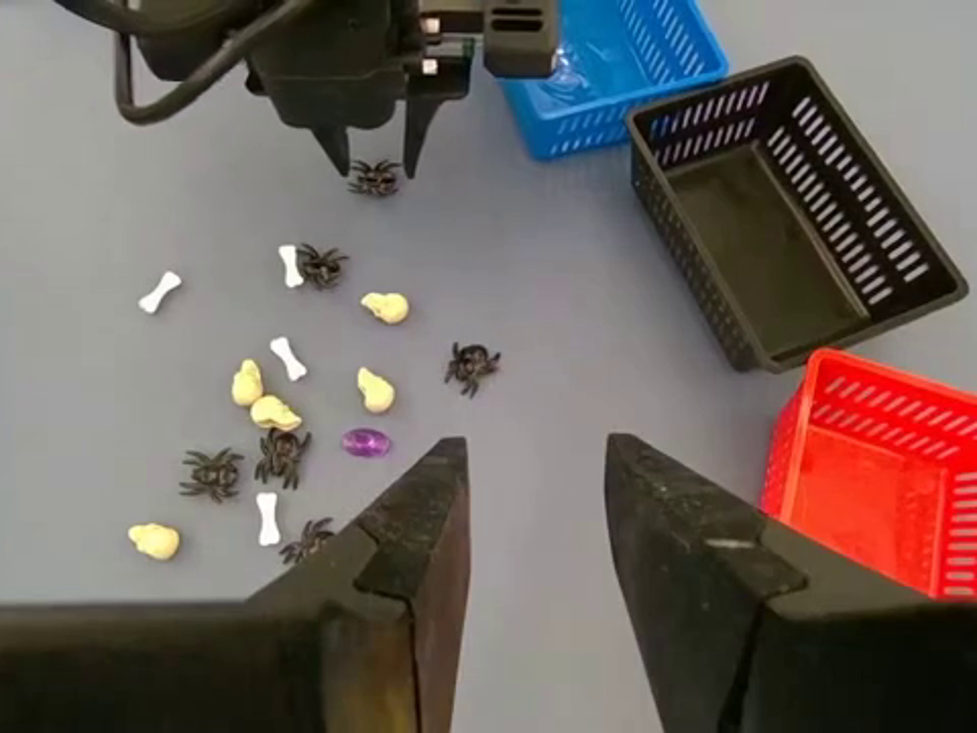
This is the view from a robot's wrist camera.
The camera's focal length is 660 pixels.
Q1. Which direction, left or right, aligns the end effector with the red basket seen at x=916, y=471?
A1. Right.

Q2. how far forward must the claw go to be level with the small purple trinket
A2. 20.4 centimetres.

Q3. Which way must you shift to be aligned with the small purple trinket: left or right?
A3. Left.

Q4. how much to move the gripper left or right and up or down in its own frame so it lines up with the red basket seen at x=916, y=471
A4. 21.8 centimetres right, 11.2 centimetres down.

